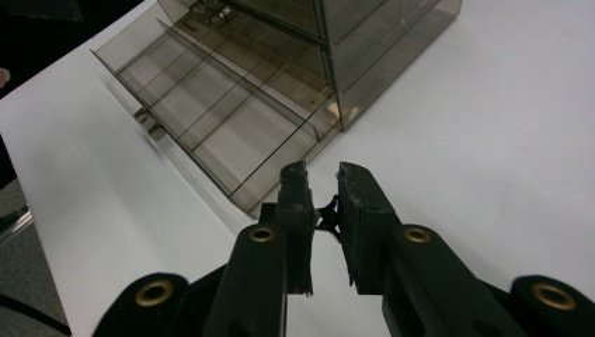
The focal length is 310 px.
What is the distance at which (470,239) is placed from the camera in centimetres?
15.2

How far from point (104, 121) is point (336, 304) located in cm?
24.5

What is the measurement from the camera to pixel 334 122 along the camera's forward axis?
0.19 metres

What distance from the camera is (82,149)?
0.26 m

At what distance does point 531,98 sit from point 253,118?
0.584 feet

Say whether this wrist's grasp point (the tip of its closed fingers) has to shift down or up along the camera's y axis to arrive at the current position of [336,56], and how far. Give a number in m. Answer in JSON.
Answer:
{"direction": "up", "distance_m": 0.060}

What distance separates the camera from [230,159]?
0.697ft

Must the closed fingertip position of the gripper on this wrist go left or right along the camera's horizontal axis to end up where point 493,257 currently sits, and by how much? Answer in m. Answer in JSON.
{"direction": "right", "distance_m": 0.086}

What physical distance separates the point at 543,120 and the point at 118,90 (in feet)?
1.08

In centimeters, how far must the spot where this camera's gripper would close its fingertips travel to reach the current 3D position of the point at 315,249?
6.9

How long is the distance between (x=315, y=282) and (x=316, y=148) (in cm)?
8.3

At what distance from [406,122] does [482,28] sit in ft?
0.32

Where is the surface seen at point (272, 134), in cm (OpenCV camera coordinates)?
(-1.7, -2.4, 21.4)

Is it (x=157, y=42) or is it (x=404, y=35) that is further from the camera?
(x=157, y=42)

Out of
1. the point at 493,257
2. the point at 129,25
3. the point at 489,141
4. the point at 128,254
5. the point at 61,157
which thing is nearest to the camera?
the point at 493,257

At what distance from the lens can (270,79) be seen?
239 millimetres

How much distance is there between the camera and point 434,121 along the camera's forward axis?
0.620 feet

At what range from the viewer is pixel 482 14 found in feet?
0.73

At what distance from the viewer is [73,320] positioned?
182 mm

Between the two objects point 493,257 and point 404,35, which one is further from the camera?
point 404,35

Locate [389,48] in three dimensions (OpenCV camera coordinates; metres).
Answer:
(0.054, -0.070, 0.179)

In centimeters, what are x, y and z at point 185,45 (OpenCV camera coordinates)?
(-10.6, -11.6, 28.9)

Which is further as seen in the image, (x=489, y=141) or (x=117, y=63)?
(x=117, y=63)

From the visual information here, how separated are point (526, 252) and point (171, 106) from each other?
257 millimetres

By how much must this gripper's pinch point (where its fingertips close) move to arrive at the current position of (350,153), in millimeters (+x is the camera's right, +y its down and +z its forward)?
(25, -15, 80)

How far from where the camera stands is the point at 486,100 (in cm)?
18.7

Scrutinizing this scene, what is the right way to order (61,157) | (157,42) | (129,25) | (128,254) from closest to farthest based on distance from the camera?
(128,254) < (61,157) < (129,25) < (157,42)
